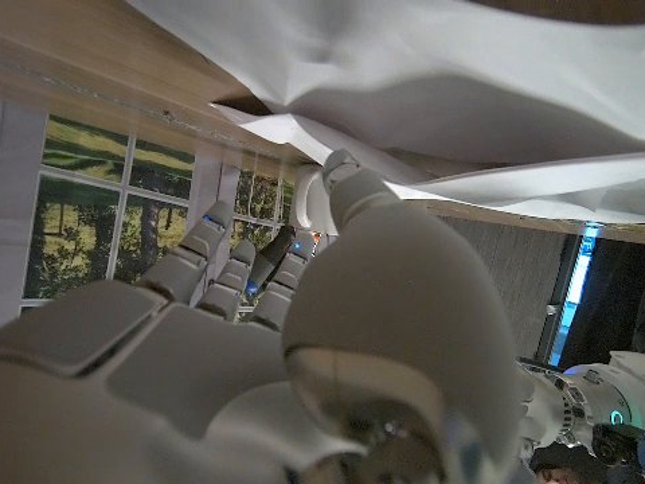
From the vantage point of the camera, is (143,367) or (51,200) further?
(51,200)

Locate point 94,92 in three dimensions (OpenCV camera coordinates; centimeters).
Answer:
(-21.7, -13.1, 27.4)

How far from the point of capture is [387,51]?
0.13 m

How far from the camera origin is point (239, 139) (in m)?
0.37

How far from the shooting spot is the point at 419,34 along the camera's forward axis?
0.373 feet

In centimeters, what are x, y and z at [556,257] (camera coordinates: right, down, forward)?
(127.4, 8.2, 172.5)

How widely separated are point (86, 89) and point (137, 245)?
13.69 inches

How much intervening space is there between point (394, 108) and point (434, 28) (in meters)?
0.07

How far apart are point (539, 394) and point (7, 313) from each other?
725 millimetres

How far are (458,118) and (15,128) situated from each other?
1.964 feet

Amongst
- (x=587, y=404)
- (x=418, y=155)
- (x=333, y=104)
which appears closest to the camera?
(x=333, y=104)

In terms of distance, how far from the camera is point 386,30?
114 mm

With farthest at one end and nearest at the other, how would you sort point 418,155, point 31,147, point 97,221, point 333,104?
point 97,221, point 31,147, point 418,155, point 333,104

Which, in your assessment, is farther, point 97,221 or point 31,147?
point 97,221

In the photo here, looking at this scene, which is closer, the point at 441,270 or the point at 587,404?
the point at 441,270

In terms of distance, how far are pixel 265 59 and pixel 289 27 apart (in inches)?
1.44

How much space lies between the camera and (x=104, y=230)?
516 millimetres

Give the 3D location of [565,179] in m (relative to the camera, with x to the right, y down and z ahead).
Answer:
(0.118, -0.028, 0.156)

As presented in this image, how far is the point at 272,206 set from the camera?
2.478 ft

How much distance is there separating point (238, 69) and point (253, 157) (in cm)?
34.2

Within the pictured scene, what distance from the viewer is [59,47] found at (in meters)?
0.19

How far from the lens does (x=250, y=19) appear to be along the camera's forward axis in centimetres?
12.2

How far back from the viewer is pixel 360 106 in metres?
0.19
